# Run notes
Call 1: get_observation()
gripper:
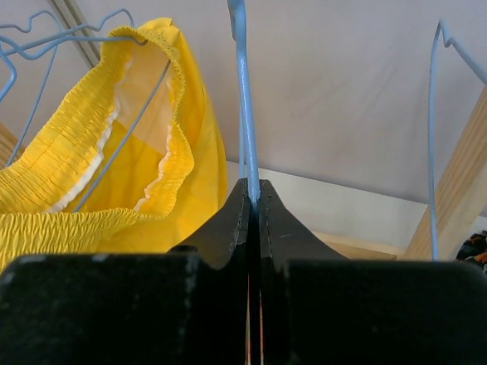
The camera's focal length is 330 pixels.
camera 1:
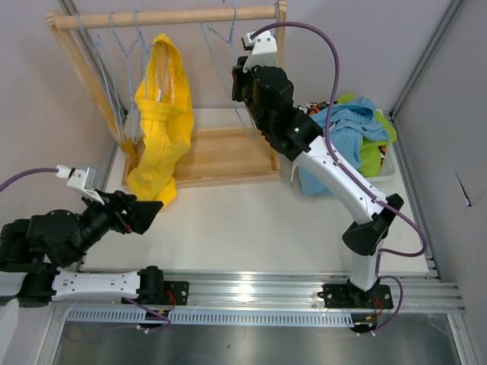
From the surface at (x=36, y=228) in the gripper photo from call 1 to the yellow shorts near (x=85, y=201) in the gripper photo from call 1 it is 2.7 inches.
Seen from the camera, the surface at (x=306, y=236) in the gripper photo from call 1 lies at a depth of 3.4 inches.
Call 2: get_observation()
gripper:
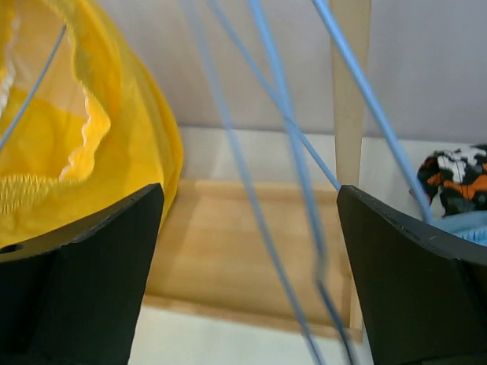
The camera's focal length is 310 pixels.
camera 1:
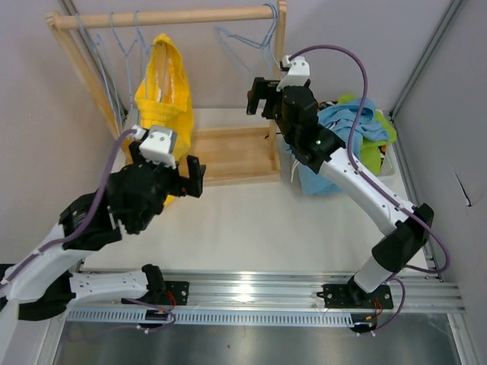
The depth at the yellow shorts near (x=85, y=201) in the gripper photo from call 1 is 12.8 inches.
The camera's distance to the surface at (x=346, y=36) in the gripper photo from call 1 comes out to 16.9 inches.
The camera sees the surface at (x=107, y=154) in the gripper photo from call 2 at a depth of 15.9 inches.
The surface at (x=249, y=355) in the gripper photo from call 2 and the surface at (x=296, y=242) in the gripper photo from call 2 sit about 8.0 inches from each other.
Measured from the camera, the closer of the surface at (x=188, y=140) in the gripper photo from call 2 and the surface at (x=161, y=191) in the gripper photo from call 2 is the surface at (x=161, y=191) in the gripper photo from call 2.
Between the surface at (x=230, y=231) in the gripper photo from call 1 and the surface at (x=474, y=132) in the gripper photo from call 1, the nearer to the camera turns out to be the surface at (x=230, y=231) in the gripper photo from call 1.
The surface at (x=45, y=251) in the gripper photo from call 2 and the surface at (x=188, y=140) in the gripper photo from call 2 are 26.4 inches apart.
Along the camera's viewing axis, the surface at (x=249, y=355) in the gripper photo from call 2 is 18.7 inches out.
